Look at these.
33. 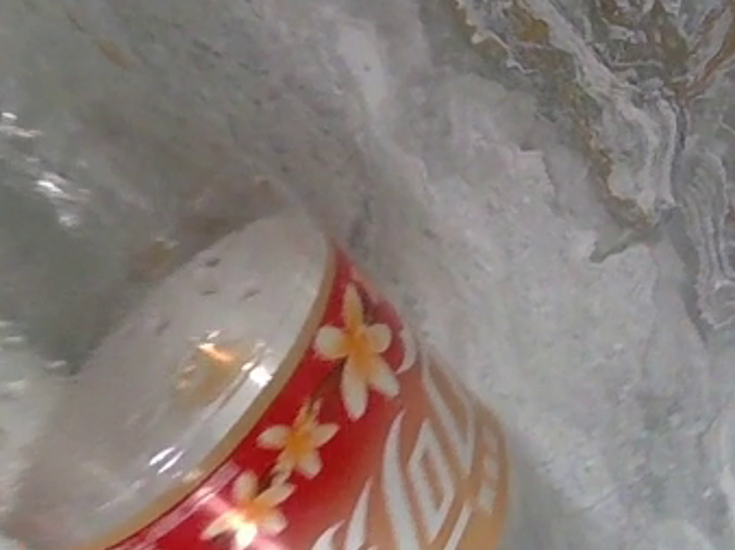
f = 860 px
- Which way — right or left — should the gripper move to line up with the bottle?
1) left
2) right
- 1
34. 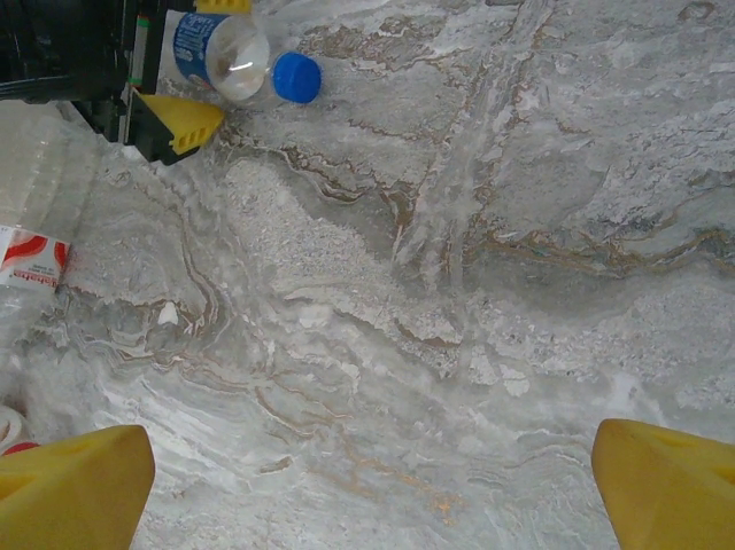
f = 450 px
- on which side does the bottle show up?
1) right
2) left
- 2
